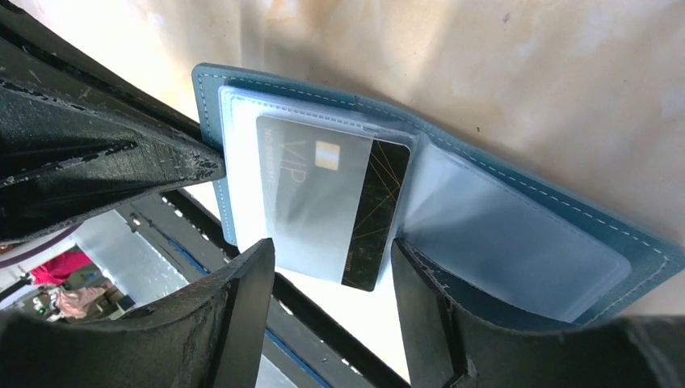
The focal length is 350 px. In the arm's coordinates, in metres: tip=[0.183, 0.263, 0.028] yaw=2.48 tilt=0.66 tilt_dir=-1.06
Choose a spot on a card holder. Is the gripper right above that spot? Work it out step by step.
Card holder: pixel (548, 252)
Where the gripper would land: (335, 242)
Offset right in the picture ≈ 0.073 m
Offset up in the picture ≈ 0.029 m (measured parallel to the ground, though from here the point appears below the landing spot)
Picture right, in the arm's axes = (cos(yaw), sin(yaw)) = (cos(2.48), sin(2.48)) = (-0.789, 0.614)
Picture up, in the arm's axes = (-sin(yaw), cos(yaw)) = (-0.614, -0.789)
Move = offset right × picture right + offset up × picture up = 0.073 × (-0.789, 0.614) + 0.029 × (-0.614, -0.789) = (-0.075, 0.022) m
Target = tip + move = (0.183, 0.263) + (-0.075, 0.022) = (0.108, 0.285) m
Distance to move = √((-0.075)² + 0.022²) = 0.078 m
Lined up (within 0.02 m)? 0.078 ≥ 0.02, so no
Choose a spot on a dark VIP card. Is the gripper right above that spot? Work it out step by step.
Dark VIP card: pixel (334, 171)
Where the gripper would land: (335, 242)
Offset right in the picture ≈ 0.000 m
Offset up in the picture ≈ 0.037 m
Picture right, in the arm's axes = (cos(yaw), sin(yaw)) = (cos(2.48), sin(2.48)) = (-0.789, 0.614)
Picture up, in the arm's axes = (-sin(yaw), cos(yaw)) = (-0.614, -0.789)
Move = offset right × picture right + offset up × picture up = 0.000 × (-0.789, 0.614) + 0.037 × (-0.614, -0.789) = (-0.023, -0.029) m
Target = tip + move = (0.183, 0.263) + (-0.023, -0.029) = (0.160, 0.234) m
Distance to move = √((-0.023)² + (-0.029)²) = 0.037 m
Lined up (within 0.02 m)? 0.037 ≥ 0.02, so no
